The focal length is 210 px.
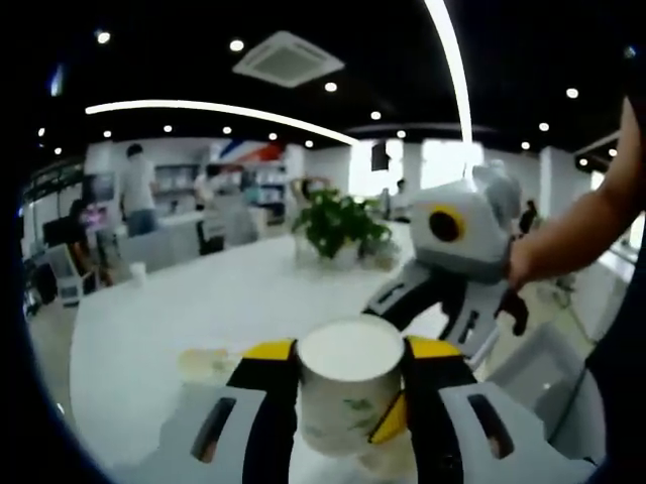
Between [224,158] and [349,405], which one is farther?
[224,158]

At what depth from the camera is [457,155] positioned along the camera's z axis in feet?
14.066

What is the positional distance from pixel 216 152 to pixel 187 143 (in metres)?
0.838

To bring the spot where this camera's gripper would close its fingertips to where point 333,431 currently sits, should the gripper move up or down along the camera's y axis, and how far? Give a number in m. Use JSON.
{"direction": "down", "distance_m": 0.044}

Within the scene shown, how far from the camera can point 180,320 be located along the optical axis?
0.432m

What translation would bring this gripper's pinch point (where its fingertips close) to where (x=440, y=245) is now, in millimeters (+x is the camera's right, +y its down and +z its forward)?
(71, -52, 16)

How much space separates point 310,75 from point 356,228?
7.343ft

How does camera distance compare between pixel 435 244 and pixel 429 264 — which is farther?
pixel 429 264

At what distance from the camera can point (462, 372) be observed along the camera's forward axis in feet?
0.215

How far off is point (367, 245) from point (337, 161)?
5529 mm

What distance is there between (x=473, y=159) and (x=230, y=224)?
5.073 meters

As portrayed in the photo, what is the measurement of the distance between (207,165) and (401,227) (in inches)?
182.64

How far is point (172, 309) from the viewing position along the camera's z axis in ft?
1.541

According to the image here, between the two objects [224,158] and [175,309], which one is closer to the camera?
[175,309]

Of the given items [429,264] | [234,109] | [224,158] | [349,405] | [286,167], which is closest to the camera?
[349,405]

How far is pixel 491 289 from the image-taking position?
0.391 ft

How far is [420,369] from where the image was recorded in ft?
0.243

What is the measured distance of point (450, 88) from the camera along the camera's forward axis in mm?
2378

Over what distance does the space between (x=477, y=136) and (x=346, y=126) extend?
10.666 feet

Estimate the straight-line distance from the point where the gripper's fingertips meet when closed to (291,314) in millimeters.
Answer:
451

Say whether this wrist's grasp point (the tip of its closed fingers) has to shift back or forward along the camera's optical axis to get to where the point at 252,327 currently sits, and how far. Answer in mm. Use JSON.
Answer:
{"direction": "forward", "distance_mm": 340}

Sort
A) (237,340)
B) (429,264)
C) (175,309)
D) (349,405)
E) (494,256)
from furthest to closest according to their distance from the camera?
(175,309) > (237,340) > (429,264) > (494,256) > (349,405)

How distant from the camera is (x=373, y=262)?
0.862m

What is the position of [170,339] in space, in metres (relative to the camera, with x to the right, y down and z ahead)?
(-0.416, 0.220, 0.352)

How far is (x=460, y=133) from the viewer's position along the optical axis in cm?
410.7

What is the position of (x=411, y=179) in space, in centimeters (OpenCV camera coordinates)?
(169.2, -169.2, 501.8)

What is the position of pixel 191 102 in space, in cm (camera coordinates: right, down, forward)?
(-226.0, -215.4, 201.5)
